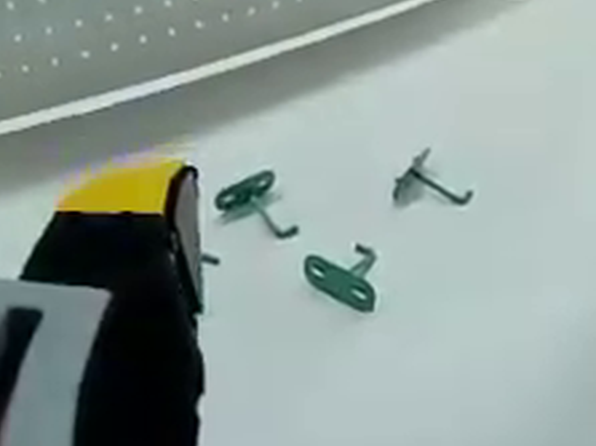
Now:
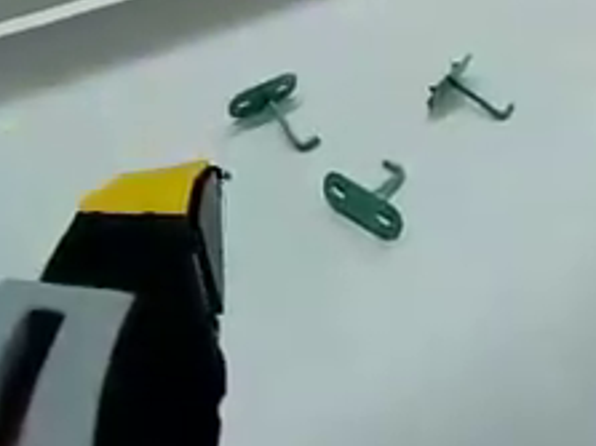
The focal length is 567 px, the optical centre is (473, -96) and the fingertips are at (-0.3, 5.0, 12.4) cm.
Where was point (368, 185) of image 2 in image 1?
[344, 265]
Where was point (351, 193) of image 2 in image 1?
[329, 272]
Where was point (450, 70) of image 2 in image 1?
[412, 163]
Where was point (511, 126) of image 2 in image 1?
[471, 211]
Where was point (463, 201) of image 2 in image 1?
[432, 279]
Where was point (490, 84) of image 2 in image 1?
[448, 172]
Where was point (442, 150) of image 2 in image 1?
[409, 235]
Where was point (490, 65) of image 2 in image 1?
[448, 154]
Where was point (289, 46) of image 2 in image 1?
[265, 146]
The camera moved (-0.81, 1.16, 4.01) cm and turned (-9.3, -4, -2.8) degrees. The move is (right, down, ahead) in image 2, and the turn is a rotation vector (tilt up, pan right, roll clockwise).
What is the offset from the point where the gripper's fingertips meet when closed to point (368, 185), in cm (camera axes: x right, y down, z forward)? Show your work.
Match in image 1: (344, 265)
Lens distortion: too large to triangulate
Depth ≈ 25.8 cm
Right of the camera ≈ -5.3 cm
Down from the camera ≈ 14.2 cm
From the fingertips = (right, down, depth) − fingertips = (-5.3, 14.2, 25.8) − (-0.3, 5.0, 12.4) = (-5.0, 9.2, 13.4) cm
Between the fingers? no
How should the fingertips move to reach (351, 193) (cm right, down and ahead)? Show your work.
Match in image 1: (329, 272)
Lens distortion: too large to triangulate
Depth ≈ 23.4 cm
Right of the camera ≈ -5.7 cm
Down from the camera ≈ 13.4 cm
From the fingertips = (right, down, depth) − fingertips = (-5.7, 13.4, 23.4) − (-0.3, 5.0, 12.4) = (-5.4, 8.4, 11.0) cm
Between the fingers? no
